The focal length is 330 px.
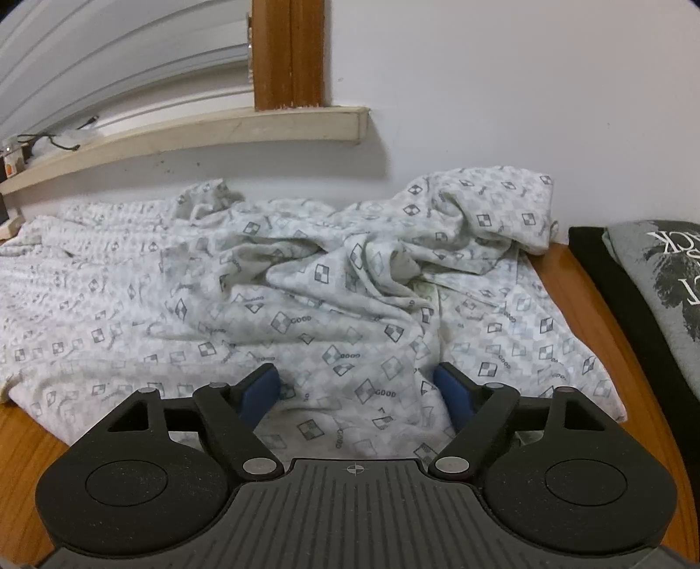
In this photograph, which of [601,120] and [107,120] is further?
[107,120]

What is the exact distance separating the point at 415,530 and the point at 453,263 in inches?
7.73

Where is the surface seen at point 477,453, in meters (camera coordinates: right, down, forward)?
(0.026, 0.034, 0.061)

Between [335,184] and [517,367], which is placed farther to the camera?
[335,184]

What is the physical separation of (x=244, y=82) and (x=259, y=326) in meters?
0.35

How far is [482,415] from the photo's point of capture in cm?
7.7

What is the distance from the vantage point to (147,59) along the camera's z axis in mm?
302

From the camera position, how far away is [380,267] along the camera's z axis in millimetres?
182

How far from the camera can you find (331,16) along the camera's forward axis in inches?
8.45

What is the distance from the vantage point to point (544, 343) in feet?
0.53

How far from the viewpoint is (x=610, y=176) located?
24.8 cm

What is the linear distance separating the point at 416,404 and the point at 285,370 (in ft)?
0.20

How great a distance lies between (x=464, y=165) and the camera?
11.03 inches

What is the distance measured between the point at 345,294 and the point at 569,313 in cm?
16.6

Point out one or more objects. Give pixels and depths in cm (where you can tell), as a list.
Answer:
- shirt (306,297): 18.4 cm
- worktop (22,438)

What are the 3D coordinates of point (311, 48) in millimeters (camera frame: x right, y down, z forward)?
(-41, -223, 231)

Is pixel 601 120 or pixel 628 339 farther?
pixel 601 120

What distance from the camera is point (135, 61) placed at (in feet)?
0.99
